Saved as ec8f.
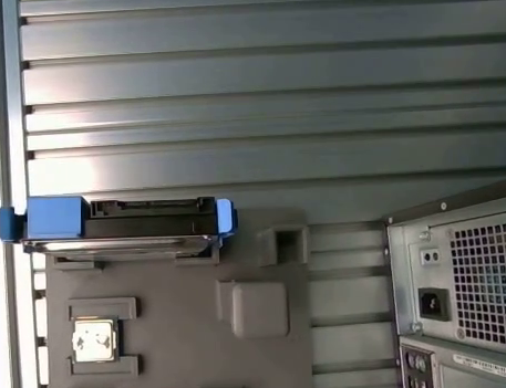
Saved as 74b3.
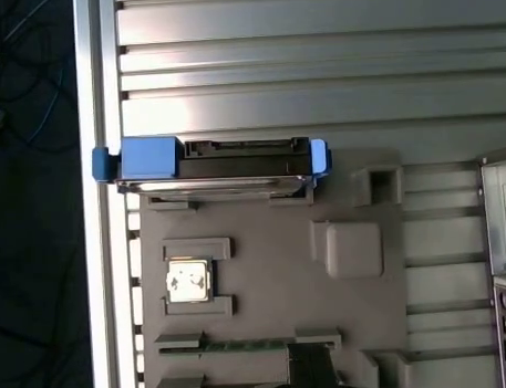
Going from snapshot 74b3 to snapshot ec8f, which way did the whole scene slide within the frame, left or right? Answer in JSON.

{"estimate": "left"}

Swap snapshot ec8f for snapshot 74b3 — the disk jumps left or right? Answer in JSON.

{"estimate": "right"}

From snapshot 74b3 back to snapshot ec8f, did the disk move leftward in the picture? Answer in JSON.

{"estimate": "yes"}

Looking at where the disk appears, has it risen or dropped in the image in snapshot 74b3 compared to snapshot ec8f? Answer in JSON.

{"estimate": "risen"}

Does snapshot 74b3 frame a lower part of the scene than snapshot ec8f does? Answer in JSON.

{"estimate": "yes"}

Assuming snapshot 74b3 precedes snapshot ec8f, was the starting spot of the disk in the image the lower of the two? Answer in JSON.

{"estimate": "no"}

